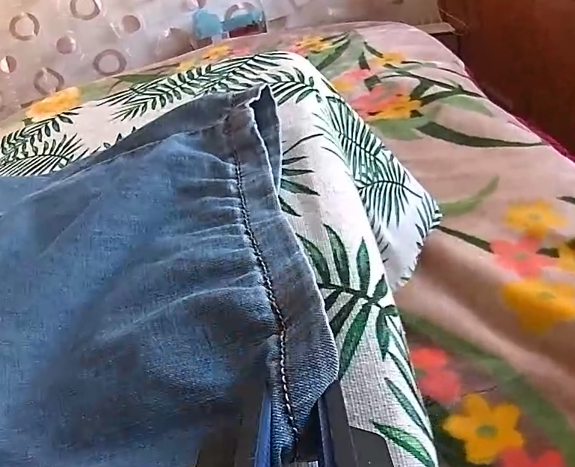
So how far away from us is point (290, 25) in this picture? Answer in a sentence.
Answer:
I'd estimate 205.2 centimeters.
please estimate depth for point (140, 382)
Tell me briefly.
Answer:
About 14.0 centimeters.
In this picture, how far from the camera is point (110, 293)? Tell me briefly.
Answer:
17.6 centimeters.
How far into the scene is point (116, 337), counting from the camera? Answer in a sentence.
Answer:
The depth is 15.5 centimeters.
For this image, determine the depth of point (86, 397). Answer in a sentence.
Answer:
It's roughly 14.3 centimeters from the lens.
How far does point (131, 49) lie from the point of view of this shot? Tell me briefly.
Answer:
204.7 centimeters, roughly.
